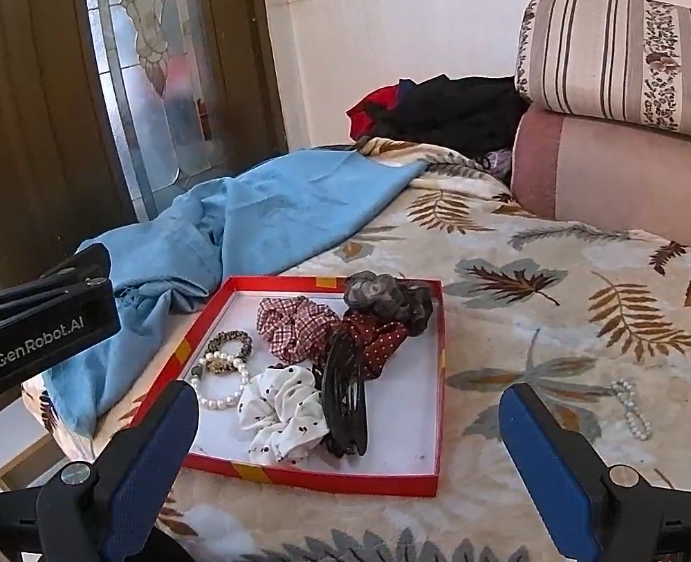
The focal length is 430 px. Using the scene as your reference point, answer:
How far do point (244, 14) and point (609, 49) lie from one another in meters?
1.089

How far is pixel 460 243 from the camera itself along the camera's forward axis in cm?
61.9

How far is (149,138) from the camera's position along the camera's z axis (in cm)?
106.9

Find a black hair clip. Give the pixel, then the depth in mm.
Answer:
[346,394], 338 mm

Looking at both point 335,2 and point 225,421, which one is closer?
point 225,421

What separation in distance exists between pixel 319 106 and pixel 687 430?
4.523ft

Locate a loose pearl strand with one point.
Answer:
(633, 408)

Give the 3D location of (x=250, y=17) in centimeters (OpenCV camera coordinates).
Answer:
(-31.0, -85.1, 116.3)

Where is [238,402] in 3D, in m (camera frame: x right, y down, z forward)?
(-0.099, 0.114, 0.377)

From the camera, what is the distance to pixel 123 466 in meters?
0.077

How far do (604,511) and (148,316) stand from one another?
51.4 centimetres

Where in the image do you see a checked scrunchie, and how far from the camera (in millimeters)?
(294, 325), 428 millimeters

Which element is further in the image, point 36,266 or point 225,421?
point 36,266

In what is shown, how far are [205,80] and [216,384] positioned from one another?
3.509ft

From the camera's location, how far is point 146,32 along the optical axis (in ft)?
3.097

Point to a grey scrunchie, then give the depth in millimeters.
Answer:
(377, 294), 412 millimeters

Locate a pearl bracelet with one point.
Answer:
(221, 394)

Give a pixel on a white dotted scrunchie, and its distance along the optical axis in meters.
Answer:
(280, 408), 0.328 meters

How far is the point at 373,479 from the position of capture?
0.900 feet

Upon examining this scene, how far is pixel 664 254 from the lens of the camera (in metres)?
0.524

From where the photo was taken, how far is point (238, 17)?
1.133 meters

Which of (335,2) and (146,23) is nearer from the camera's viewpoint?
(146,23)

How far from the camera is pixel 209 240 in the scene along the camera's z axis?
0.625 metres
